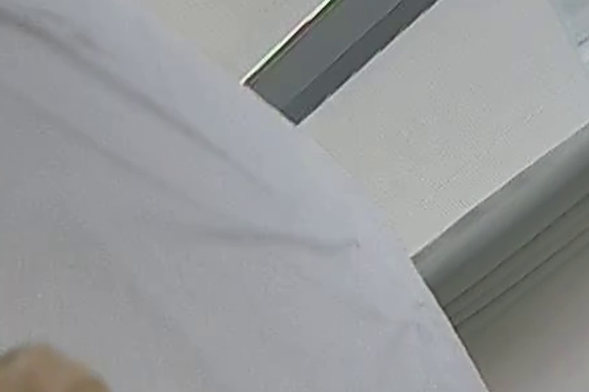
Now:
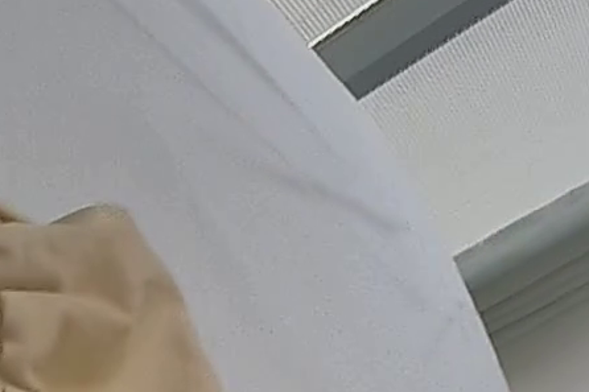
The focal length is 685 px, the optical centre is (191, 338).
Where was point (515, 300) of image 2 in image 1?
[483, 284]
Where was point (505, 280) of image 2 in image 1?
[470, 267]
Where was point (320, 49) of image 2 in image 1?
[257, 79]
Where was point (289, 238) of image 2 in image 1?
[226, 289]
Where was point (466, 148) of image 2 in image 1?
[410, 151]
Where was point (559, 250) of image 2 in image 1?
[515, 233]
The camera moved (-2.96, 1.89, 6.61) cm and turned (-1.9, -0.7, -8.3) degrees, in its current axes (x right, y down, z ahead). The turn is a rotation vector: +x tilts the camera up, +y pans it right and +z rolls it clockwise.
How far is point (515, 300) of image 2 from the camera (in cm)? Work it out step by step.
In image 1: (483, 284)
Lens distortion: too large to triangulate
Depth ≈ 183.4 cm
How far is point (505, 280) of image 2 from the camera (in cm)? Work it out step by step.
In image 1: (470, 267)
Lens distortion: too large to triangulate
Depth ≈ 176.1 cm
